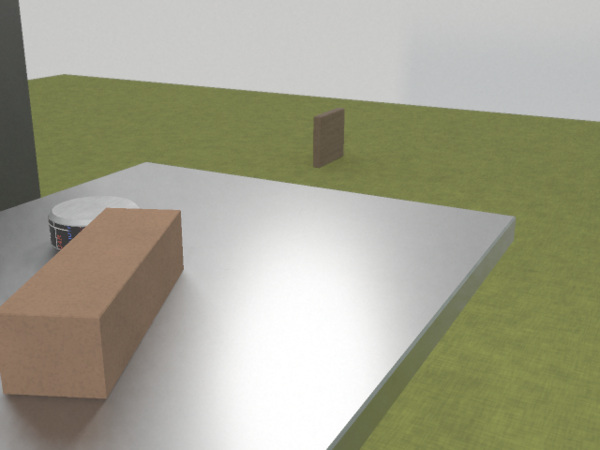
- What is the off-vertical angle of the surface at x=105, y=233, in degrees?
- Approximately 90 degrees.
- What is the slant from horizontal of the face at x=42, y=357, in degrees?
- Approximately 90 degrees.
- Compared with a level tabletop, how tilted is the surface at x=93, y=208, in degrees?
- Approximately 0 degrees.
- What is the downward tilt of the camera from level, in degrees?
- Approximately 19 degrees.
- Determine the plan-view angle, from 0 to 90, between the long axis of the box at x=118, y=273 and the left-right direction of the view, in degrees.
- Approximately 85 degrees.
